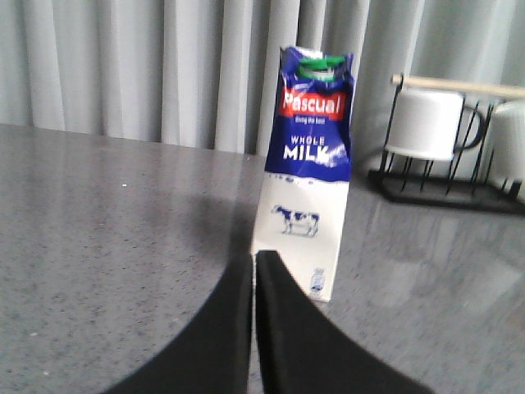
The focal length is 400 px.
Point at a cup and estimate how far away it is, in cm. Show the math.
Position in the image: (427, 115)
Edge pixels: (433, 159), (439, 91)
Apparent span = sqrt((439 - 433)^2 + (159 - 91)^2) = 68 px
Actual span: about 9.3 cm
Depth = focal length * actual span / apparent span = 400 * 9.3 / 68 = 54.7 cm
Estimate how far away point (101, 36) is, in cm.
75.2
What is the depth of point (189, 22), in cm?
74.7
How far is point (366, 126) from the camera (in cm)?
78.8
